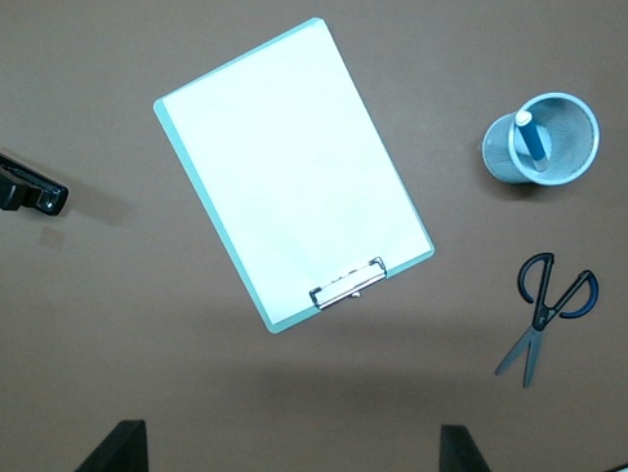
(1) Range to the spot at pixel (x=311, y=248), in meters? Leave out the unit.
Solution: 0.594
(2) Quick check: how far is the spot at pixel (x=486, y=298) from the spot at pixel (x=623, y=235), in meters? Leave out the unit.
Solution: 0.178
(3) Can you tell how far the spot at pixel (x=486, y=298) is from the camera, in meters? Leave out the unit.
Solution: 0.589
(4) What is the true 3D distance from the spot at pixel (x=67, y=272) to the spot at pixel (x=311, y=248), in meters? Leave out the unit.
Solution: 0.298
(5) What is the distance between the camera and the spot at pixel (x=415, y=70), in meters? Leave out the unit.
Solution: 0.583
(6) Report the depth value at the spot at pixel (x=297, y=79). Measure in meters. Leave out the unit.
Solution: 0.588
